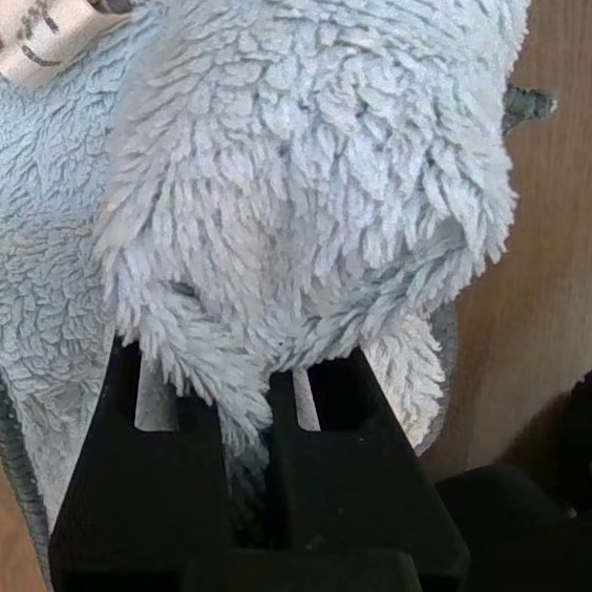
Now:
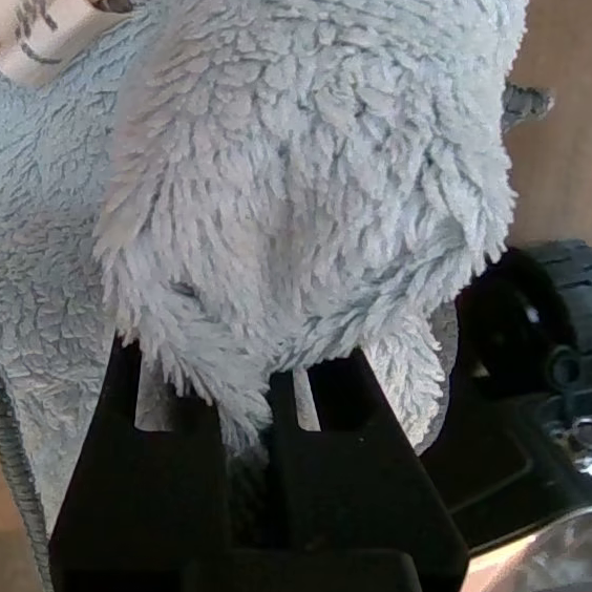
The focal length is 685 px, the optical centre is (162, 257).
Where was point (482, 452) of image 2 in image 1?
[577, 564]
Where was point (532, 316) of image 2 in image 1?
out of view
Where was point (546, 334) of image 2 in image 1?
out of view
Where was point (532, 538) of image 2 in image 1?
out of view
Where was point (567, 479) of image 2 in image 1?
out of view
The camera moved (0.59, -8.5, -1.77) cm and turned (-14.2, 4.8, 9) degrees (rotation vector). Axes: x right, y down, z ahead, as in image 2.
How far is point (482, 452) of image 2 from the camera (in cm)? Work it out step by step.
Match in image 1: (577, 564)
Lens distortion: small
Corrected for the turn = (577, 564) rotated by (14.2, -4.8, -9) degrees = (505, 313)
Disparity in y = 313 - 452 = -139 px
Pixels from centre = 313 - 257 = 56 px
Depth = (focal length * move down - pixels from centre * move ahead) / disparity = (685 * (-8.5) - 56 * (-1.77)) / (-139) = (-5822.5 - (-99.12)) / (-139) = -5723.38 / (-139) = 41.2 cm
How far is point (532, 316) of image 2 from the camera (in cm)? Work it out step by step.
Match in image 1: out of view, so can't triangulate
Estimated depth ≈ 48.6 cm
